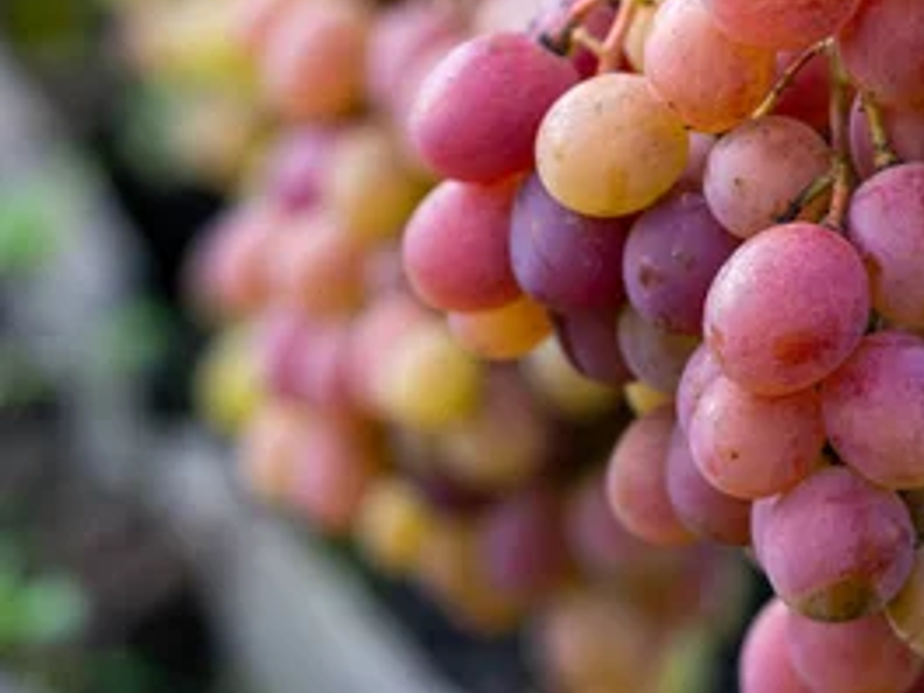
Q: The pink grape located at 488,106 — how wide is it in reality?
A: 2 cm
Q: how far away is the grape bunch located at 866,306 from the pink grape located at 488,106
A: 6 cm
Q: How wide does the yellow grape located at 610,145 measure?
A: 2 cm
